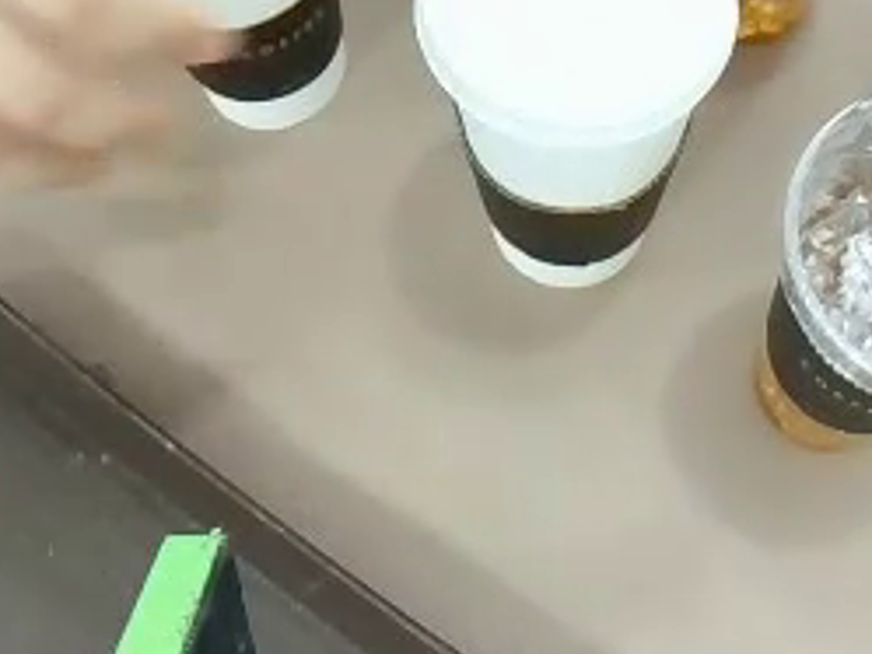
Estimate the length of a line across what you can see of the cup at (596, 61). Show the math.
Real size ≈ 8.0 cm
Endpoints: (461, 113), (733, 9)
Size in the image = √((733 - 461)² + (113 - 9)²) = 291 px
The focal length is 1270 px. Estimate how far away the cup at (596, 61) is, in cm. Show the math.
Distance from the camera = focal length × real size / size in the image = 1270 × 8.0 / 291 = 34.9 cm
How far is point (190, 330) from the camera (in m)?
0.49
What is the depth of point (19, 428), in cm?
47.5
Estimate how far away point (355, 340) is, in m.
0.48
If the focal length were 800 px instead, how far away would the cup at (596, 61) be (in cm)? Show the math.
Distance from the camera = focal length × real size / size in the image = 800 × 8.0 / 291 = 22.0 cm
